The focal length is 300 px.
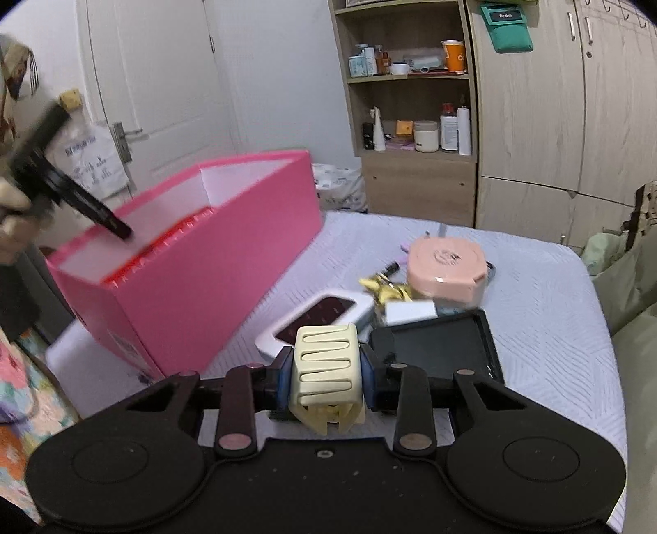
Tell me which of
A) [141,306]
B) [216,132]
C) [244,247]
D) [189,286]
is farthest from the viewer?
[216,132]

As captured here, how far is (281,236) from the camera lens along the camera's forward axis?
315mm

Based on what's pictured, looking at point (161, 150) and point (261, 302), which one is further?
point (161, 150)

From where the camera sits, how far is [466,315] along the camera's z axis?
202 millimetres

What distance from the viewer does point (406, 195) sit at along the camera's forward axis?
1209mm

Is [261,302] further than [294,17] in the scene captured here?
No

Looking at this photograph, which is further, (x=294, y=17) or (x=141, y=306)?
(x=294, y=17)

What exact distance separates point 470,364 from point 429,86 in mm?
1347

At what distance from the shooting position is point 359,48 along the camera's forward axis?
40.47 inches

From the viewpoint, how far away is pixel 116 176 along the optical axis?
1.109 m

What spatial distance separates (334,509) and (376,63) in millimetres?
1354

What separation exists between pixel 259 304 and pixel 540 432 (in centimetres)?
27.5

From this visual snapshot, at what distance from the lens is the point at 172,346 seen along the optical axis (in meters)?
0.200

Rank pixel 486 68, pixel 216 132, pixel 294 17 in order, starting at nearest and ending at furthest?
pixel 486 68 < pixel 294 17 < pixel 216 132

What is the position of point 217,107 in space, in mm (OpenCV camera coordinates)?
(-619, -1020, 1525)

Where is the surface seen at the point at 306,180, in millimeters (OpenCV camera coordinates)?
(-19, -117, 349)

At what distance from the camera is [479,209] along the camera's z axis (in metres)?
1.043

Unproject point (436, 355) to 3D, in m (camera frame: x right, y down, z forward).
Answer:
(0.077, 0.050, 0.192)

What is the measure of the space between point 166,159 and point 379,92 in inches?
43.05

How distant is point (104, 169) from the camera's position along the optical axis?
1048mm

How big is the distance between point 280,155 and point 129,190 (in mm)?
1203

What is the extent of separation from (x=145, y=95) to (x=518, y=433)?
169.0 cm

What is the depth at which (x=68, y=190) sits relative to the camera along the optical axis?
23.8cm
